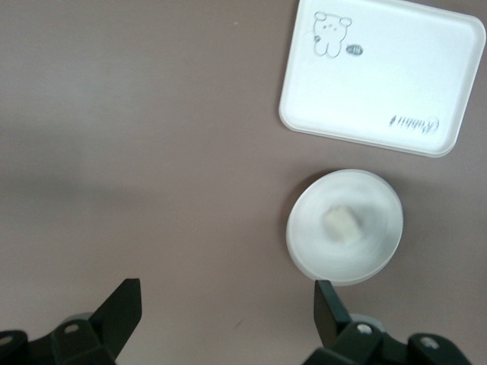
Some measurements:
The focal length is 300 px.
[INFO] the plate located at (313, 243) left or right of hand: right
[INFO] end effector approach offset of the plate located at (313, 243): 0.344 m
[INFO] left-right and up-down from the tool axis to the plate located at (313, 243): 0.128 m to the right / 0.069 m down
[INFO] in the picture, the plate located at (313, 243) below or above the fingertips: above
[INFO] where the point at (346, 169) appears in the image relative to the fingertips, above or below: above
